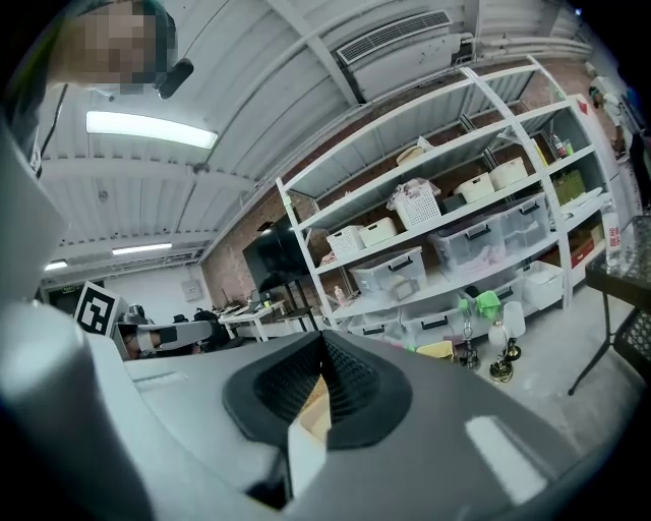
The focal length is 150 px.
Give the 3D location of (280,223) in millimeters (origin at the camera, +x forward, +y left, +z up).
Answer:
(1623, 455, 372)

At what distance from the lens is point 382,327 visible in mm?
1029

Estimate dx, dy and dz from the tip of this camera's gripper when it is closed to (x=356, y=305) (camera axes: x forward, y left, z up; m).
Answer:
(1.143, -0.293, -0.350)

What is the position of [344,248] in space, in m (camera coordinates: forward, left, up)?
(1.233, -0.177, 0.072)

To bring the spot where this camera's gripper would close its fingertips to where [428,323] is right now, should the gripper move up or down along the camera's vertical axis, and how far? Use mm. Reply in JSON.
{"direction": "down", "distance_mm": 355}

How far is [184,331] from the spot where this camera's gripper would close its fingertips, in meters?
0.175

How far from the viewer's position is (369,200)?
132.0cm

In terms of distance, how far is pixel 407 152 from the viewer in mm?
837

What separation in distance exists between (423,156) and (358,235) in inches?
28.90

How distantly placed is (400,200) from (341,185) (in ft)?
3.033

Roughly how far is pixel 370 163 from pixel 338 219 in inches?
27.52

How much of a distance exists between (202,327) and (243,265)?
3040 mm

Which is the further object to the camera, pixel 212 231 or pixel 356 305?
pixel 212 231

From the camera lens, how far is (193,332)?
6.18 inches

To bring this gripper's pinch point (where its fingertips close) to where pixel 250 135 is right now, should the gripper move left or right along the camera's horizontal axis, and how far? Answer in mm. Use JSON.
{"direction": "left", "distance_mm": 872}

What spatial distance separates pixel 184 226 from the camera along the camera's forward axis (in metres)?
2.645

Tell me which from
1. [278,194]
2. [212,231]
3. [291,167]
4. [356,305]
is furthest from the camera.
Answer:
[212,231]

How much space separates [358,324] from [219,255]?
3.640 metres

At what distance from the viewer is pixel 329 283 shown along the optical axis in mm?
1964

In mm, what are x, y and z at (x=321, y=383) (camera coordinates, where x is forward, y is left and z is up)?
(351, 1, -338)

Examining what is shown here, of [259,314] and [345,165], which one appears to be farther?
[259,314]

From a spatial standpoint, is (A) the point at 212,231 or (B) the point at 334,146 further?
(A) the point at 212,231

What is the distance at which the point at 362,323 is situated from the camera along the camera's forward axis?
1.339 meters

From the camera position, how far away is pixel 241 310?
8.185 ft

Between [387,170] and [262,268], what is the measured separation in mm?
1842

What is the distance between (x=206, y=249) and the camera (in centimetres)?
358.5

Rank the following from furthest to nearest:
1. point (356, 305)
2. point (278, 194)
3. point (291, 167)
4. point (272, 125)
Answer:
point (278, 194), point (291, 167), point (272, 125), point (356, 305)
